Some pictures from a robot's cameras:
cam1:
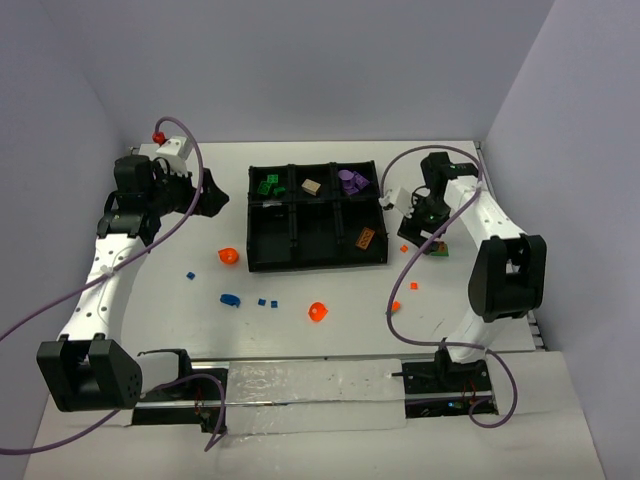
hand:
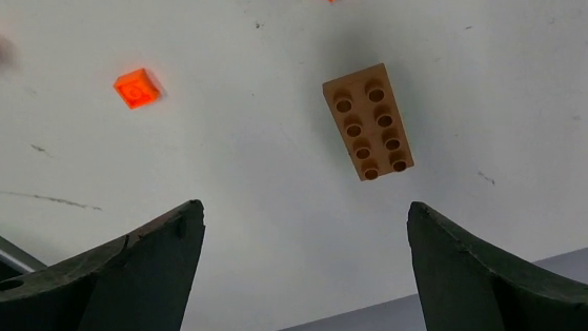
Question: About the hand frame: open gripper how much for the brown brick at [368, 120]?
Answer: 3 cm.

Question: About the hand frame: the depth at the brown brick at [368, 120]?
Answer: 21 cm.

